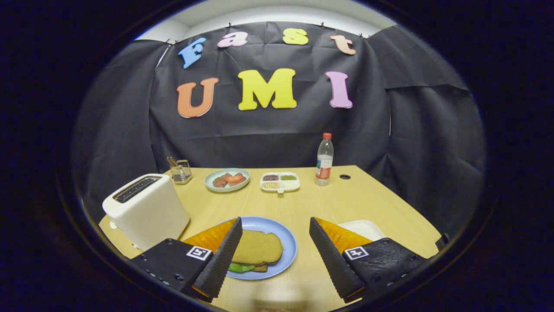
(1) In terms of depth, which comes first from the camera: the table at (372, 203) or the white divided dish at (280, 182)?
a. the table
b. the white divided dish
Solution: a
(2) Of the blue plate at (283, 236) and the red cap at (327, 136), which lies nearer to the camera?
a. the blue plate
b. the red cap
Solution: a
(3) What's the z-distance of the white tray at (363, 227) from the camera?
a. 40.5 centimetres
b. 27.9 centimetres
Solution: b
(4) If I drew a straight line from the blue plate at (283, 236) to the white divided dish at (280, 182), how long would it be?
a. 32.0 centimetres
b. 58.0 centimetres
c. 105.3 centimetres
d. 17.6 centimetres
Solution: a
